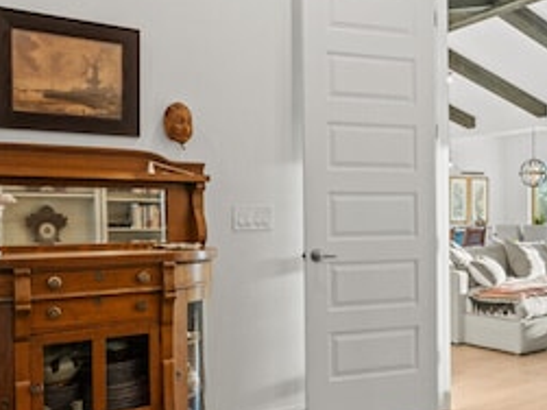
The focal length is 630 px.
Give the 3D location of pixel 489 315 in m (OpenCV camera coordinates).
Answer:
(1.85, 0.94, 5.14)

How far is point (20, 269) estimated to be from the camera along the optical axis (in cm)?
217

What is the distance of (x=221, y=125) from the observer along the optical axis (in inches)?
123

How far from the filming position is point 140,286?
2394 mm

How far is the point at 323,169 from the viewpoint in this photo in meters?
3.20

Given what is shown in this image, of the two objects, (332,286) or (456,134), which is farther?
(456,134)

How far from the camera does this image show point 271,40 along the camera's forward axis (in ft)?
10.7

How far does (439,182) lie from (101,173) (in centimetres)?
181

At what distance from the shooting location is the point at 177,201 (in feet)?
9.78

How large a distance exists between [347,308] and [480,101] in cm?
880

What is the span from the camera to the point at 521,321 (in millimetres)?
4838

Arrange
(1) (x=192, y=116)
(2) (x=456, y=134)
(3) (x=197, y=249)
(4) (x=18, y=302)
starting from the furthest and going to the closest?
(2) (x=456, y=134), (1) (x=192, y=116), (3) (x=197, y=249), (4) (x=18, y=302)

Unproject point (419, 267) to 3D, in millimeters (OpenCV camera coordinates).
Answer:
(813, 343, 3374)

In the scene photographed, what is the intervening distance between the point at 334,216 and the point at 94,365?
4.63ft

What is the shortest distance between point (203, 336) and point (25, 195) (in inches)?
36.8

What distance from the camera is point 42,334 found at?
7.28ft

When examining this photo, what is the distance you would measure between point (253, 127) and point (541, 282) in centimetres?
377

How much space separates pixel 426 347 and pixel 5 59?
243 centimetres

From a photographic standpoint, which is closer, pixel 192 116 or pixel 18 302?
pixel 18 302

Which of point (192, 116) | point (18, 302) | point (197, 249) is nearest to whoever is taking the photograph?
point (18, 302)

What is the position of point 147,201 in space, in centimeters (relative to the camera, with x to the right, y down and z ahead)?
(-55, -1, 291)

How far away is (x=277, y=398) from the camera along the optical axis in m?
3.23
